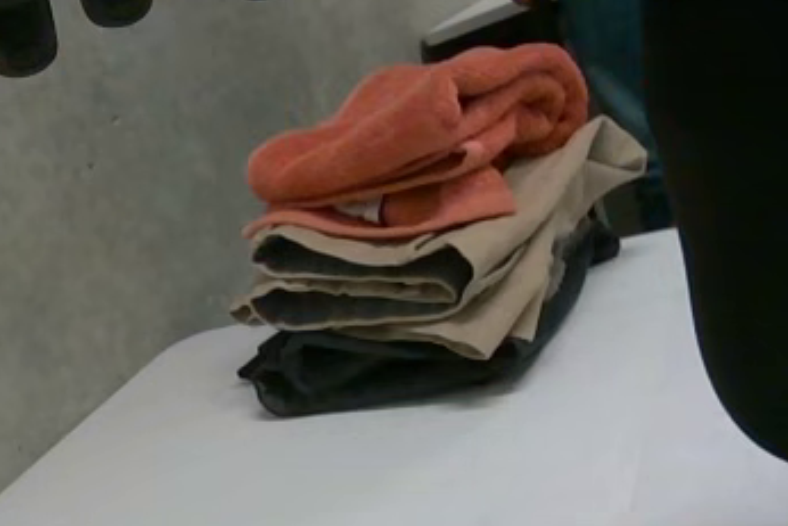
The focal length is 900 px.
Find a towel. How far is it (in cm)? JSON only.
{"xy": [417, 135], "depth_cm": 54.7}
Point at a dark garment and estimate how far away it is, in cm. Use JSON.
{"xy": [301, 374], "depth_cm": 62.6}
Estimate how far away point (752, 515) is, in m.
0.38
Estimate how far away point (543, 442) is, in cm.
49.7
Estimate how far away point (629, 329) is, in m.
0.58
